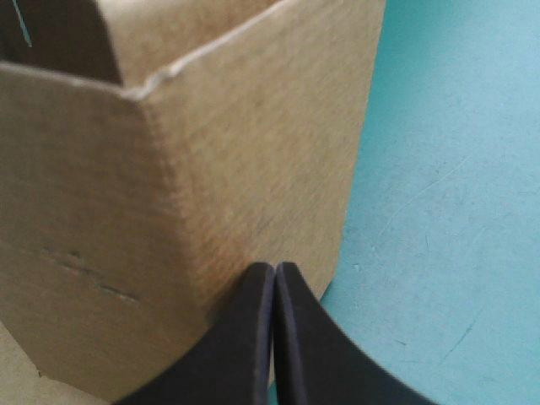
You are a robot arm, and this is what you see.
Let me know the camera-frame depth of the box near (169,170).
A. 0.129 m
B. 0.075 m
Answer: B. 0.075 m
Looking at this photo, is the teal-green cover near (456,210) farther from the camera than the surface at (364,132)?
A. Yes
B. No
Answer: B. No
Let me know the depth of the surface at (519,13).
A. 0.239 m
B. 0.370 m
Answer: B. 0.370 m
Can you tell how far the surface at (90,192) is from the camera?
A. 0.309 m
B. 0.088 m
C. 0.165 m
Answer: B. 0.088 m
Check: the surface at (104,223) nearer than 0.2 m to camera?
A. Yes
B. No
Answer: A. Yes
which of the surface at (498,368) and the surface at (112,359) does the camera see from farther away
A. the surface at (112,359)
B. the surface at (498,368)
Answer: B. the surface at (498,368)
